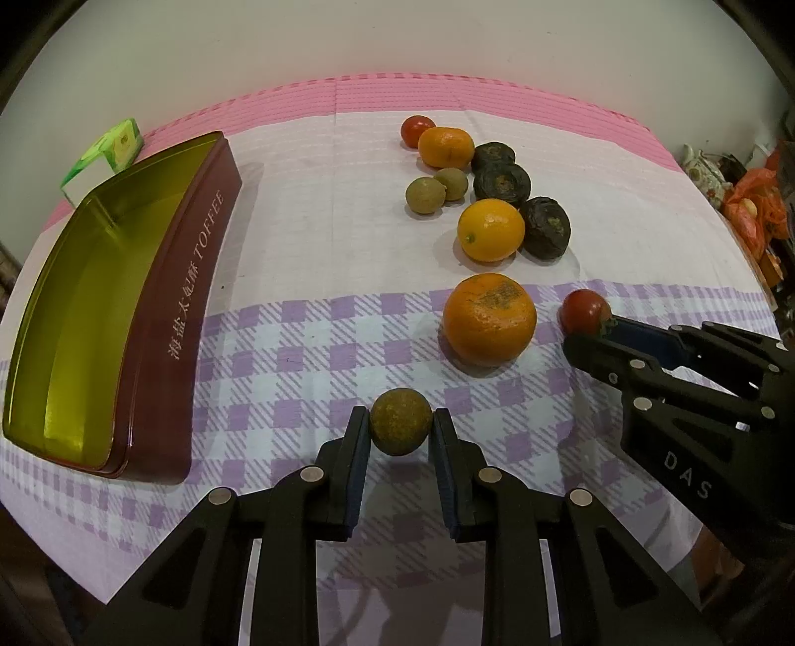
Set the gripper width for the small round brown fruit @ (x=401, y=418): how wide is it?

Around 0.9 inches

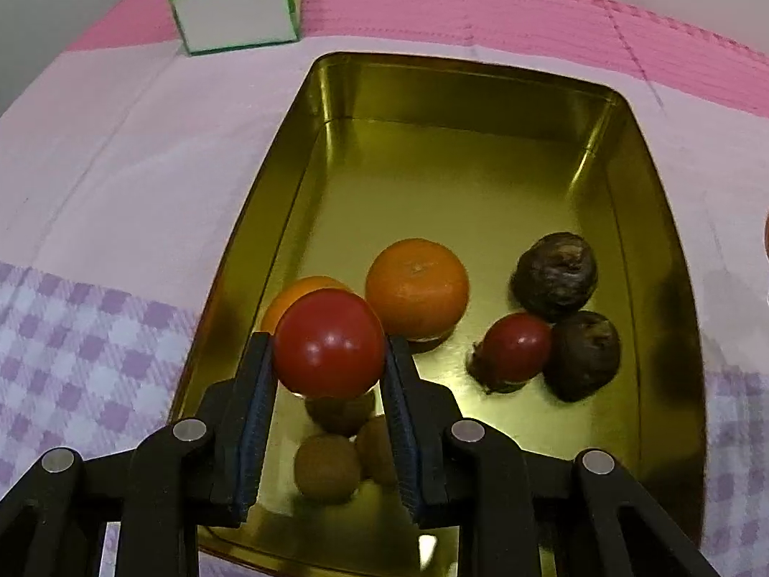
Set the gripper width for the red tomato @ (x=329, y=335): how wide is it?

Around 1.1 inches

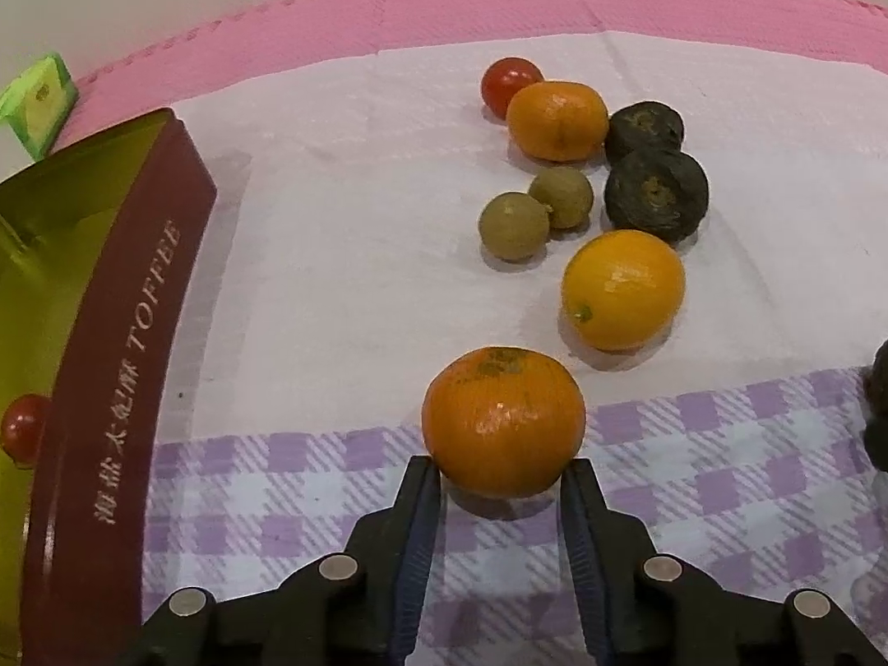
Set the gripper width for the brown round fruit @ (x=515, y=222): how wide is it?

Around 0.9 inches

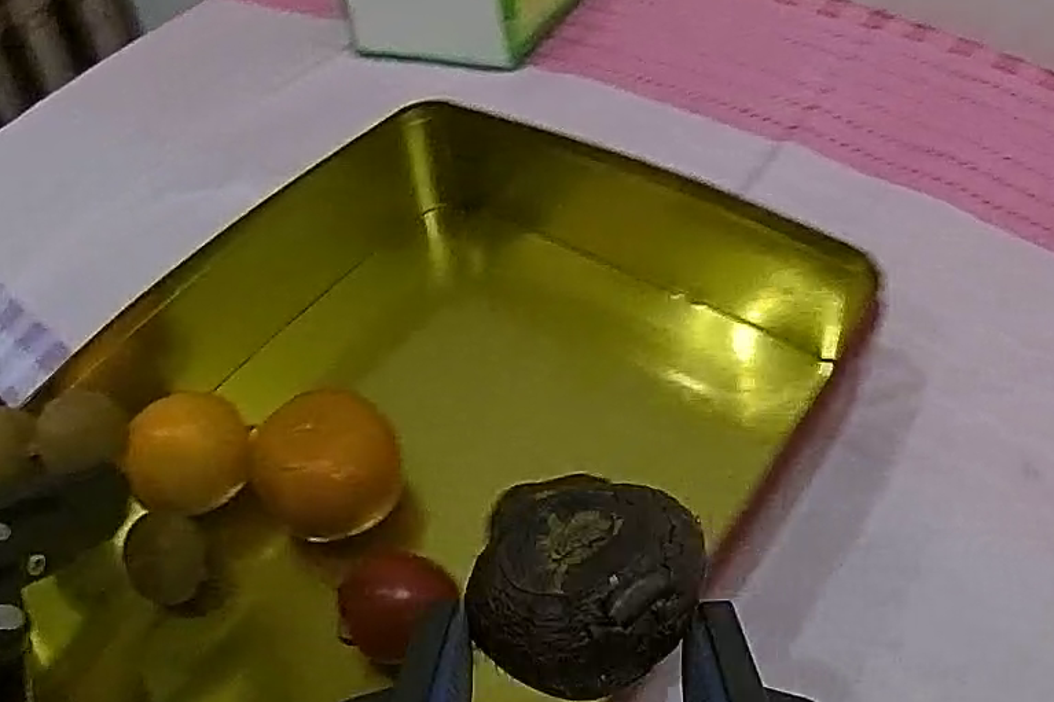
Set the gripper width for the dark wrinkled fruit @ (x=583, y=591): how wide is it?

Around 1.2 inches

